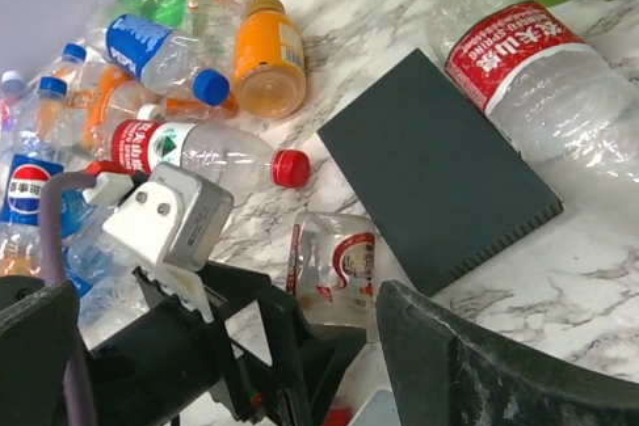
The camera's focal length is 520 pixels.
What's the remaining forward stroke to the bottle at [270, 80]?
296 mm
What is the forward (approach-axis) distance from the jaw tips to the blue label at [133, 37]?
402 mm
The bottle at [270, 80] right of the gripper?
yes
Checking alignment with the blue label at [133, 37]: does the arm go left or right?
left
